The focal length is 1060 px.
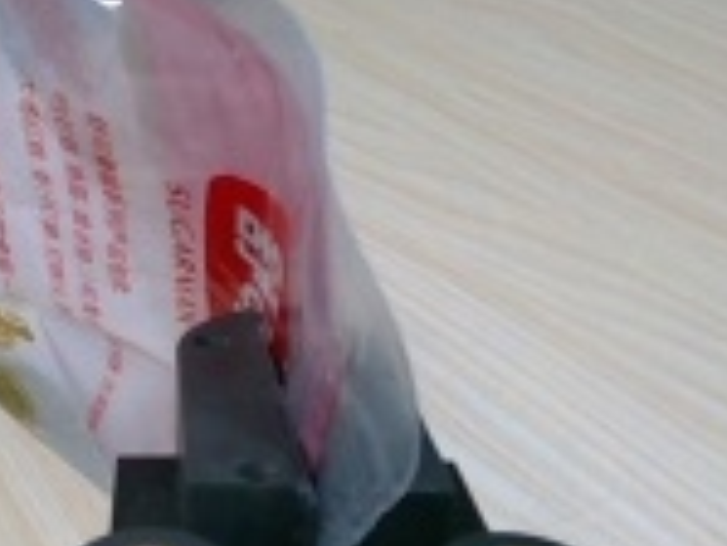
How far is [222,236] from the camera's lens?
0.397 ft

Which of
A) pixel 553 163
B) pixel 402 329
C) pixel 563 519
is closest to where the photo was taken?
pixel 563 519

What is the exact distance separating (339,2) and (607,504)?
0.38 meters

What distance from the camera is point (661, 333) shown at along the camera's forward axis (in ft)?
1.29

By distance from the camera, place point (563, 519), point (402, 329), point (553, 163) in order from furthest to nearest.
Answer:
point (553, 163), point (402, 329), point (563, 519)

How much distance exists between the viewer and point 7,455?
14.07 inches

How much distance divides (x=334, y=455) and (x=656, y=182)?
403 millimetres

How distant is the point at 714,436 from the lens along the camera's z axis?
35.3 cm

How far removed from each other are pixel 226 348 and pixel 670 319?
31.6cm

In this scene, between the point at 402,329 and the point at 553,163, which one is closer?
the point at 402,329

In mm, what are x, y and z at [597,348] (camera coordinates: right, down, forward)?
(79, 27, 388)

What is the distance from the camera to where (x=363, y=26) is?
60.3 cm

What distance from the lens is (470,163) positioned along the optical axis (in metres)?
0.49

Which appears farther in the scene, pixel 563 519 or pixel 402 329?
pixel 402 329

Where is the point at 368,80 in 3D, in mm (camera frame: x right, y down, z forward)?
(0, -97, 553)

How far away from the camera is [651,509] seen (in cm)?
33.1

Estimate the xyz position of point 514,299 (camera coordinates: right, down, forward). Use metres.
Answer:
(0.054, 0.010, 0.411)

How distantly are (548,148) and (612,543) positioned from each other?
0.22 m

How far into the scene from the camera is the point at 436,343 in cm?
39.3

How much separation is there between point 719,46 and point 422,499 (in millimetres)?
513

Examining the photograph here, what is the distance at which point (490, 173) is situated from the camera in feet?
1.57

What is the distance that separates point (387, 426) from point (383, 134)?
17.01 inches
